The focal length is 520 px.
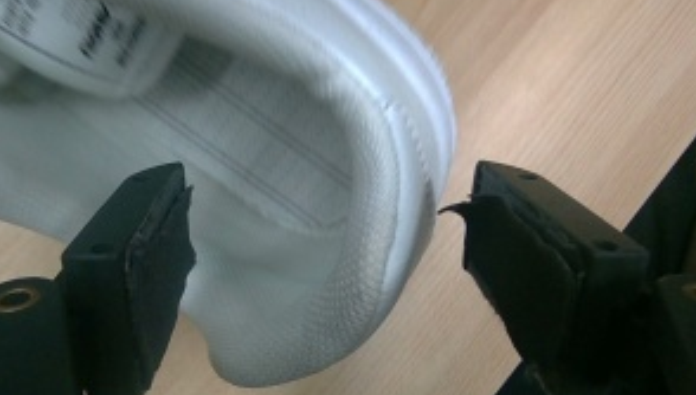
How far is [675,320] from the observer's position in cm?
7.0

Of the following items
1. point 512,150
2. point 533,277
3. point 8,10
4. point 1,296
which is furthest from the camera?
point 512,150

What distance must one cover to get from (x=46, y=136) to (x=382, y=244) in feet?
0.432

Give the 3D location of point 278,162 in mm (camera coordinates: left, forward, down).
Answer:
(26, 185, -13)

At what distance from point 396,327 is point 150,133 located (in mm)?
118

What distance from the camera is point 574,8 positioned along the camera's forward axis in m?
0.220

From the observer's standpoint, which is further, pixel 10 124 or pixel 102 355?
pixel 10 124

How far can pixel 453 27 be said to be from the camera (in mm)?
209

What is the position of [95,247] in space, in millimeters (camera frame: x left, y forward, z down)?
(37, 73, 7)

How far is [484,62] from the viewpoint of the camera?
212 millimetres

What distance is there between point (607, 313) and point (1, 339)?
0.084 m

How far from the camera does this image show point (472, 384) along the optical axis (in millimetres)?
208

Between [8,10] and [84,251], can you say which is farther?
[8,10]

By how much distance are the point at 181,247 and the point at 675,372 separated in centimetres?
8.0

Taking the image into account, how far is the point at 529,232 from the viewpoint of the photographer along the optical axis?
3.60 inches

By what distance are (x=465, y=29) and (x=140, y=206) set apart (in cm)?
16.4

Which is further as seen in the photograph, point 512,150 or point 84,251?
point 512,150

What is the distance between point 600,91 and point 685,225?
0.389ft

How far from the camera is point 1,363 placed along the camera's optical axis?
56mm

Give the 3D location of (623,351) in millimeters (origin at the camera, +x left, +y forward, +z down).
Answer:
(-41, 81, 23)

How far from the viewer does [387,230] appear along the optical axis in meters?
0.100

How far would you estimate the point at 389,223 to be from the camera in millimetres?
100

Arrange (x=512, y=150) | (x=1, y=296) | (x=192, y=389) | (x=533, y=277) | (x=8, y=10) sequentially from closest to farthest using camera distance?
(x=1, y=296), (x=533, y=277), (x=8, y=10), (x=192, y=389), (x=512, y=150)
